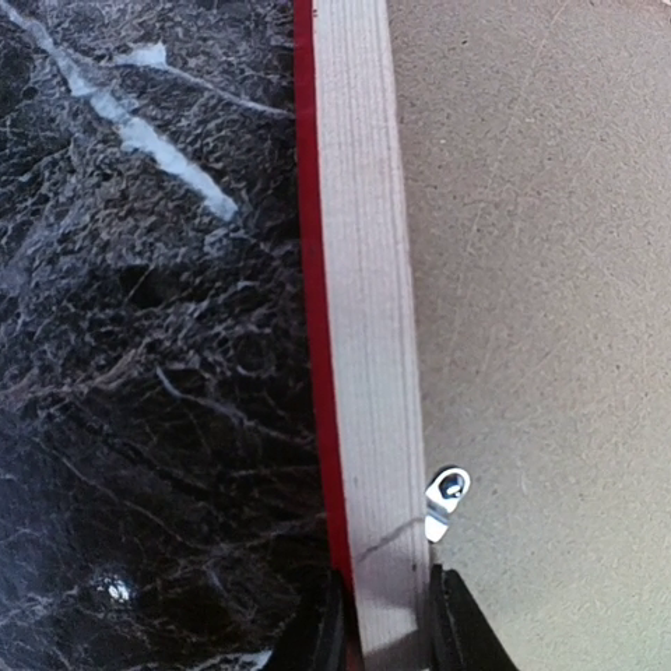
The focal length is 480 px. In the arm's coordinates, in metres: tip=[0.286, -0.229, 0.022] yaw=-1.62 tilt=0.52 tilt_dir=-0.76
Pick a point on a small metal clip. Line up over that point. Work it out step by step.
Small metal clip: pixel (449, 485)
Where the gripper would land: (388, 591)
Offset right in the image: about 0.019 m
Offset up in the image: about 0.019 m
Image right, in the arm's axes = (cos(yaw), sin(yaw)) = (cos(-1.62), sin(-1.62)) = (-0.049, -0.999)
Image up, in the arm's axes = (-sin(yaw), cos(yaw)) = (0.999, -0.049)
Move = offset right * image right + offset up * image up = 0.019 * (-0.049, -0.999) + 0.019 * (0.999, -0.049) = (0.018, -0.020) m
Target = tip + move = (0.286, -0.229) + (0.018, -0.020) = (0.304, -0.249) m
Distance to move = sqrt(0.018^2 + (-0.020)^2) = 0.027 m
Lined up already (within 0.02 m)? 0.027 >= 0.02, so no
